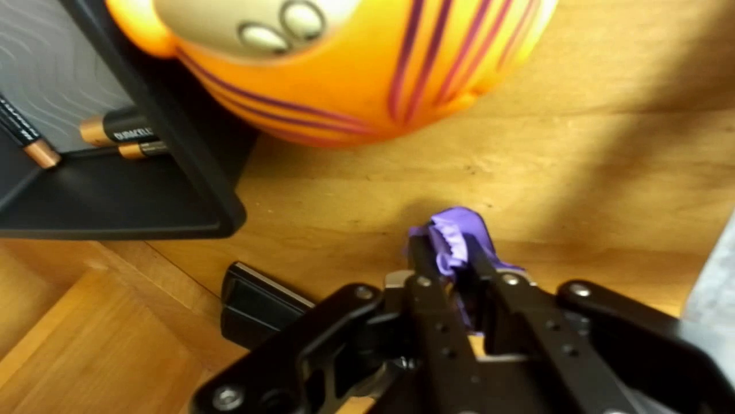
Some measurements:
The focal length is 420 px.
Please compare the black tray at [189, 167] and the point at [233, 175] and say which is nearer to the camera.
The black tray at [189, 167].

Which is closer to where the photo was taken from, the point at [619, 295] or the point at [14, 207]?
The point at [619, 295] is nearer.

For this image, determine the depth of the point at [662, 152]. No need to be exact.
Approximately 5 inches.

